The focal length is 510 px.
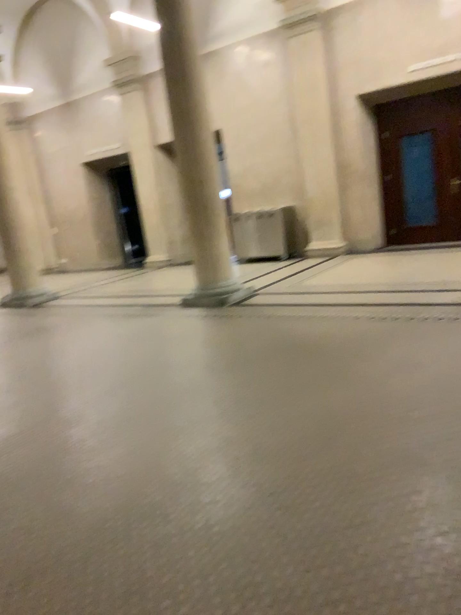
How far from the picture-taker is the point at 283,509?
2.23 m

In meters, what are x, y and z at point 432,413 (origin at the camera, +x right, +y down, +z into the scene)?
(1.16, 0.64, 2.93)

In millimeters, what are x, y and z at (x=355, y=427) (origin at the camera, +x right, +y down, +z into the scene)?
(709, 713, 2879)

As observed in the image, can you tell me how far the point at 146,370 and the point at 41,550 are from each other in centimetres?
236

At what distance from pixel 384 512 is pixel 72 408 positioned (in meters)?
2.49

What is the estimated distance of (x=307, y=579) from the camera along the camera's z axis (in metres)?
1.81

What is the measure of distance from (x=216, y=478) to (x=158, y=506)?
1.07 ft

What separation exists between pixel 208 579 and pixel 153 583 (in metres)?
0.21

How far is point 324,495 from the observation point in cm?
229

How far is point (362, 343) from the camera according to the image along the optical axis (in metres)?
4.36

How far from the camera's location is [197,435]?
308 centimetres

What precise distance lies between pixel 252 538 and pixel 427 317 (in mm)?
3367

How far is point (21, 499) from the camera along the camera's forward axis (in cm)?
265

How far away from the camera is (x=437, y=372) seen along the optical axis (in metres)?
3.52

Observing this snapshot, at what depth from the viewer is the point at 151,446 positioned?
3.01 meters

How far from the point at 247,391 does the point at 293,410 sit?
0.52 m

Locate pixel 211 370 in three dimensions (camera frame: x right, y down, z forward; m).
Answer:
(-0.15, 0.58, 4.27)

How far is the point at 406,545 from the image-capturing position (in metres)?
1.91
